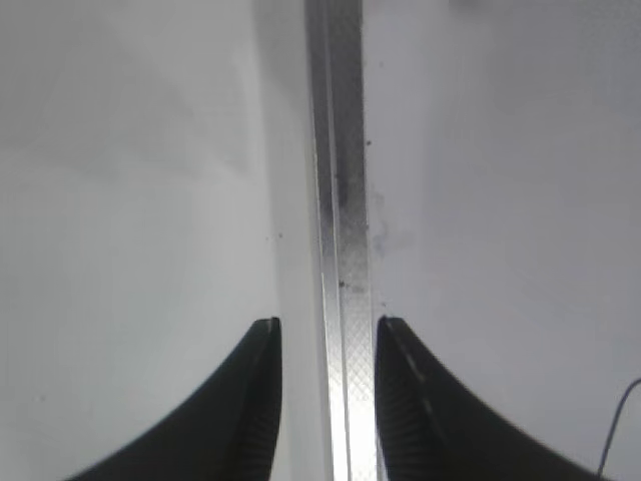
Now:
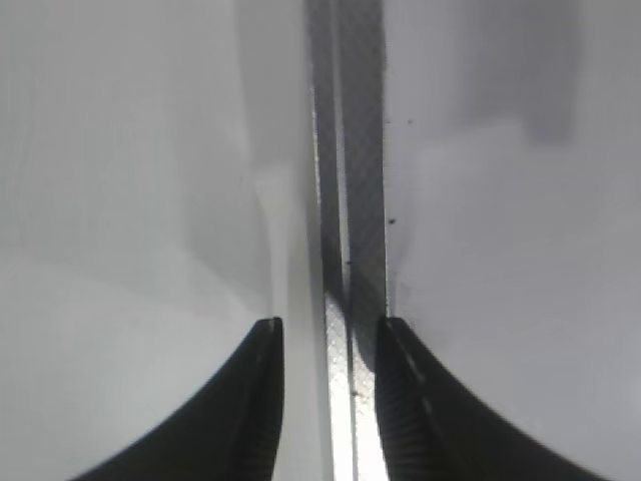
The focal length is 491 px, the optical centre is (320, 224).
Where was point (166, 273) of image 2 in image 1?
[189, 205]
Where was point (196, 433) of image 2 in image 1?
on the gripper
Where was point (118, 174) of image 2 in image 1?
[152, 124]
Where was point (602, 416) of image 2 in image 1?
[543, 325]
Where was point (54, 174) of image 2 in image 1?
[102, 124]
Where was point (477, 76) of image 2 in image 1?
[433, 45]
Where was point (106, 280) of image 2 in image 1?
[141, 211]
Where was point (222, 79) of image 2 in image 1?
[235, 47]
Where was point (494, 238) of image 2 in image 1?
[450, 176]
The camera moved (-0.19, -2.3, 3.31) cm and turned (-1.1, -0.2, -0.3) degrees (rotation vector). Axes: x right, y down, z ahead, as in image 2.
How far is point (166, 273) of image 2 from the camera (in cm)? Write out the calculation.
In image 1: (189, 205)
Lens distortion: small
With the camera's turn undone = (189, 205) rotated by (1.1, 0.2, 0.3) degrees = (191, 195)
Disparity in y = 195 − 273 = -78 px
Pixels from centre = 195 − 224 = -29 px
Depth = (focal length × move down − pixels from centre × move ahead) / disparity = (491 × (-2.3) − (-29) × 3.31) / (-78) = (-1129.3 − (-95.99)) / (-78) = -1033.31 / (-78) = 13.2 cm
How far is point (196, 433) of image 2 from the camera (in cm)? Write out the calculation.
In image 1: it moves with the camera, so can't triangulate
Depth by eye ≈ 7.1 cm
